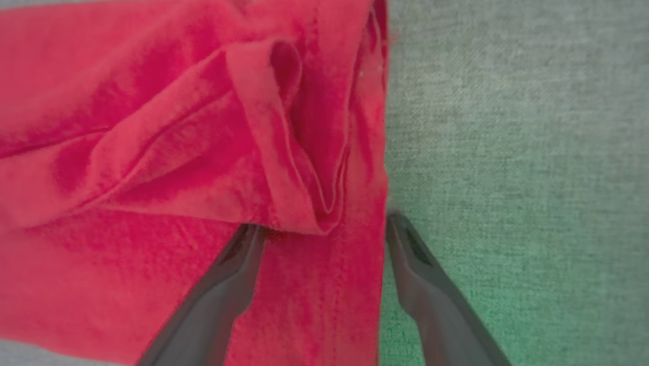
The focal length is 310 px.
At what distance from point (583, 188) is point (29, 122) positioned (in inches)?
6.62

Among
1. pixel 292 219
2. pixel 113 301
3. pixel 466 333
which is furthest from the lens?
pixel 113 301

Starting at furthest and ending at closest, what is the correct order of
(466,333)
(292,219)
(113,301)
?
(113,301), (292,219), (466,333)

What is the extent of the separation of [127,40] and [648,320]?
0.17 metres

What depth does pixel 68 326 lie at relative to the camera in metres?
0.11

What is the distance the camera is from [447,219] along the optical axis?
0.09 metres

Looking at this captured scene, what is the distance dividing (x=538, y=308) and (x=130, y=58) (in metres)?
0.14

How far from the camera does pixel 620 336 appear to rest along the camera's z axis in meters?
0.09

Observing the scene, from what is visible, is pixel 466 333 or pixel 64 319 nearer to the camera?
pixel 466 333

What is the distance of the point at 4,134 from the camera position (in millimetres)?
99

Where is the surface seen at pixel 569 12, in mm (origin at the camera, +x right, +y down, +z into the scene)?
(66, -45, 79)

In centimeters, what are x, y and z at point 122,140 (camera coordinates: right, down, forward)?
(-5.6, -1.2, 8.4)

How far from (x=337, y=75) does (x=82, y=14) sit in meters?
0.09

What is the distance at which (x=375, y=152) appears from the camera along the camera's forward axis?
8.4cm

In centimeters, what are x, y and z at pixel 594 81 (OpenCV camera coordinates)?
(7.2, -2.7, 7.9)

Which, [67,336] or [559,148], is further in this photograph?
[67,336]

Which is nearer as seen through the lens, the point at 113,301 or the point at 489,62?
the point at 489,62

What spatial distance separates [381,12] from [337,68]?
1.8cm

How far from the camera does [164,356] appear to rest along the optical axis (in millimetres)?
58

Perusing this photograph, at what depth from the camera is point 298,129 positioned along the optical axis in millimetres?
83

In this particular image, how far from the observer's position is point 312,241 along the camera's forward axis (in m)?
0.09

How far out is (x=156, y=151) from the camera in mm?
84

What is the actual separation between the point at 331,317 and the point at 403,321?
23 mm
